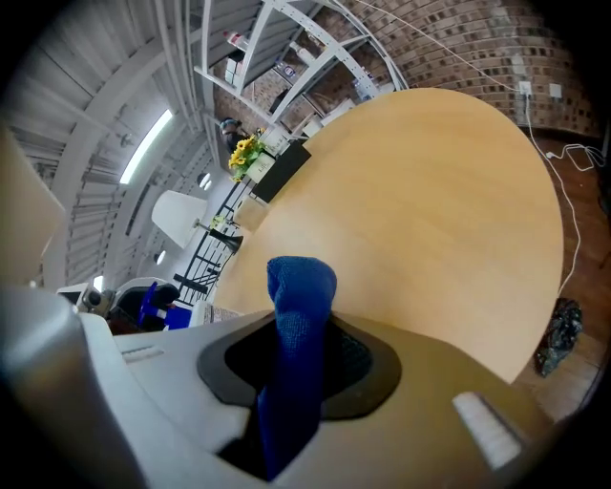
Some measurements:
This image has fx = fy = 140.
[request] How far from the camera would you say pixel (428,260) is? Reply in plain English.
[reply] 0.097 m from the camera.
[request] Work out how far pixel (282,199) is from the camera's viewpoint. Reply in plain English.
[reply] Somewhere near 0.451 m.
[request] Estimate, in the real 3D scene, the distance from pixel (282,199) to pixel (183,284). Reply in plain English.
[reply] Approximately 4.071 m.
